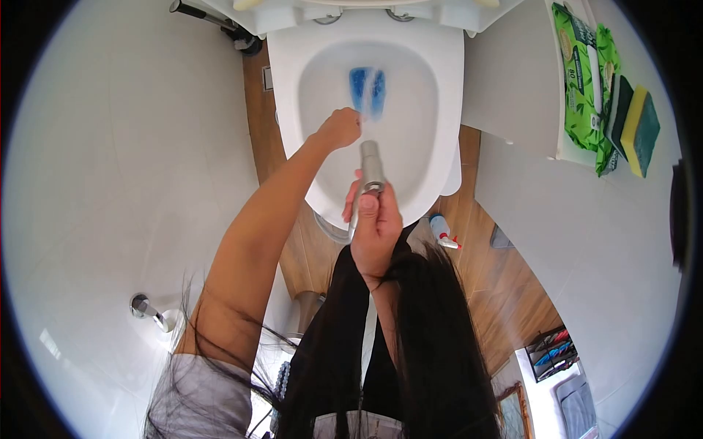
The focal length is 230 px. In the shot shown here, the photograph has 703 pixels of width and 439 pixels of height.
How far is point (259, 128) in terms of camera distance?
2.529 feet

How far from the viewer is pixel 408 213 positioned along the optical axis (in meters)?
0.471

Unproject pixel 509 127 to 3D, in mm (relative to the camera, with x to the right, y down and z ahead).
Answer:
(547, -296, 554)

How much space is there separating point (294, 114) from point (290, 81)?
7.0 cm

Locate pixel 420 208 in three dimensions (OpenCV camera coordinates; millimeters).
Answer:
(161, -15, 460)

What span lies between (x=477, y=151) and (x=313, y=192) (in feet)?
2.208

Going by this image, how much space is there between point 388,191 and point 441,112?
25.4 centimetres

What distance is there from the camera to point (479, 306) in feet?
3.662

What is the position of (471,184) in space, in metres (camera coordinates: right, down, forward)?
(0.511, -0.127, 0.797)

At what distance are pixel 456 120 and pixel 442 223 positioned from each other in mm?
555

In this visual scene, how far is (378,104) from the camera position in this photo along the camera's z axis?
20.74 inches

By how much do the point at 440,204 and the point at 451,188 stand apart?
7.79 inches

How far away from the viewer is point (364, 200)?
0.230 metres

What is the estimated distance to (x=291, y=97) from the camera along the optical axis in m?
0.382

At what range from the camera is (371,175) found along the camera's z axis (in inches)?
8.31

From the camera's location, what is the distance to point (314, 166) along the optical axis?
0.316m

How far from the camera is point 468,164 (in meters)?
0.768
